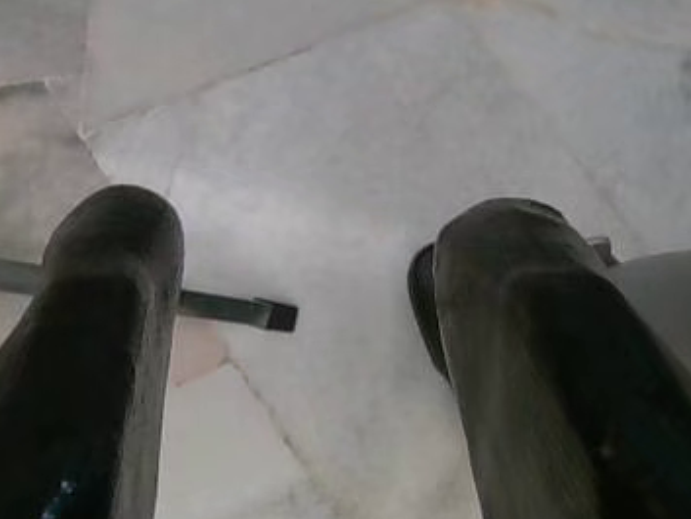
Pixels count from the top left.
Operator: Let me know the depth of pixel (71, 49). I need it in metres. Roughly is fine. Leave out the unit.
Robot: 0.61
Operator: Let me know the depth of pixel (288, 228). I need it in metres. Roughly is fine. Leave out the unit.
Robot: 0.61
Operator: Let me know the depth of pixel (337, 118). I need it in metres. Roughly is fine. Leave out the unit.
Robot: 0.62
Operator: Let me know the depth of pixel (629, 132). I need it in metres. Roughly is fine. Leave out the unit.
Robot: 0.62
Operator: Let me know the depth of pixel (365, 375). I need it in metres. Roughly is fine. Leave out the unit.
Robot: 0.61
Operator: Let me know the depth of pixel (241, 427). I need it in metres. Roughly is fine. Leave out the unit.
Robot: 0.61
